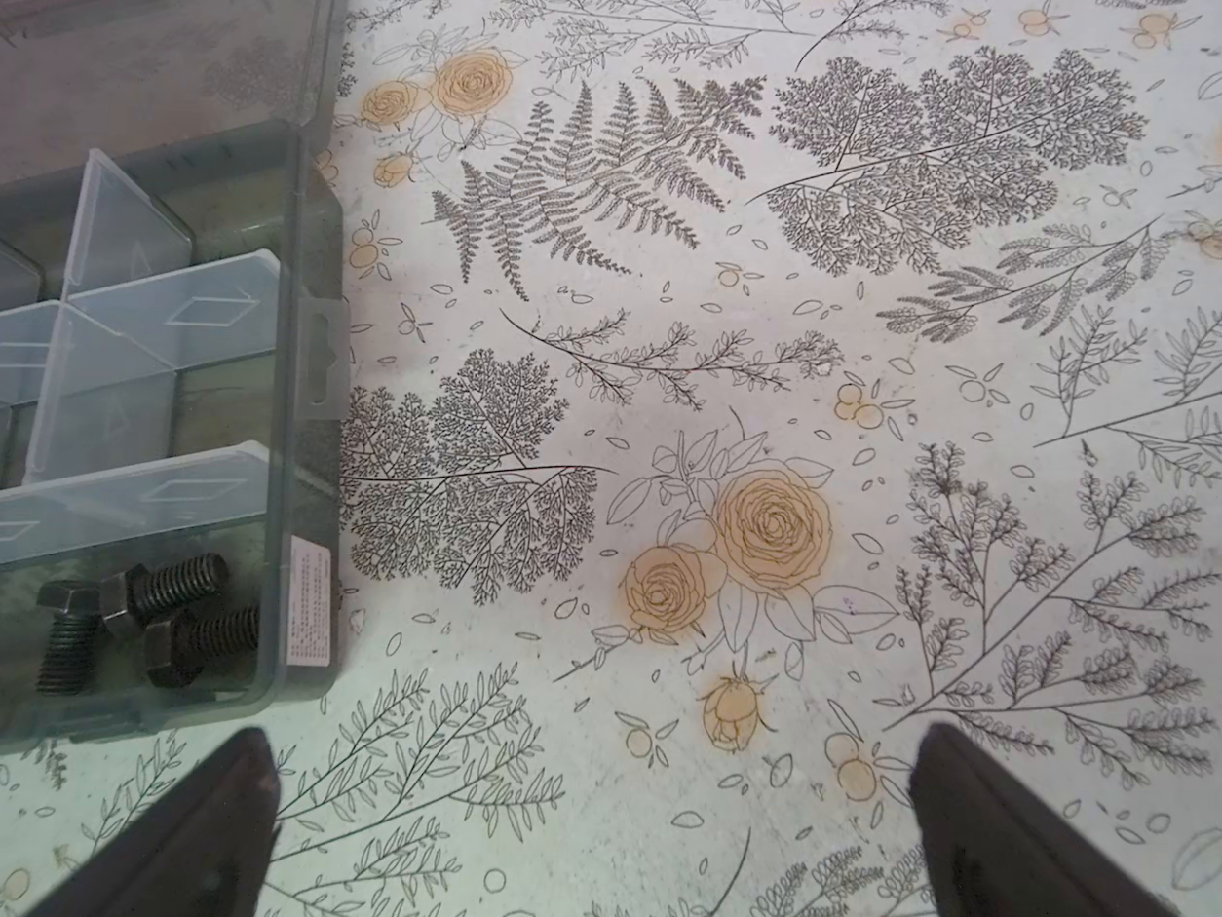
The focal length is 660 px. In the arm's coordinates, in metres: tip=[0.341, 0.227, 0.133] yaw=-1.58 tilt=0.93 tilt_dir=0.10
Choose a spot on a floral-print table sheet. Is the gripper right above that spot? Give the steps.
Floral-print table sheet: at (948, 244)
Spot straight below the gripper: (648, 748)
Error right in the image: about 0.123 m
Error up in the image: about 0.161 m
Image right, in the arm's axes = (cos(yaw), sin(yaw)) = (cos(-1.58), sin(-1.58)) = (-0.009, -1.000)
Image up, in the arm's axes = (-sin(yaw), cos(yaw)) = (1.000, -0.009)
Move = error right * image right + error up * image up = 0.123 * (-0.009, -1.000) + 0.161 * (1.000, -0.009) = (0.160, -0.124) m
Target = tip + move = (0.341, 0.227) + (0.160, -0.124) = (0.501, 0.103) m
Length of the move = sqrt(0.160^2 + (-0.124)^2) = 0.202 m
Lined up (within 0.02 m)? 0.202 >= 0.02, so no
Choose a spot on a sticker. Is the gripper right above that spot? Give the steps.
Sticker: at (311, 564)
Spot straight below the gripper: (648, 748)
Error right in the image: about -0.101 m
Error up in the image: about 0.049 m
Image right, in the arm's axes = (cos(yaw), sin(yaw)) = (cos(-1.58), sin(-1.58)) = (-0.009, -1.000)
Image up, in the arm's axes = (-sin(yaw), cos(yaw)) = (1.000, -0.009)
Move = error right * image right + error up * image up = -0.101 * (-0.009, -1.000) + 0.049 * (1.000, -0.009) = (0.050, 0.101) m
Target = tip + move = (0.341, 0.227) + (0.050, 0.101) = (0.391, 0.328) m
Length of the move = sqrt(0.050^2 + 0.101^2) = 0.113 m
Lined up (within 0.02 m)? 0.113 >= 0.02, so no
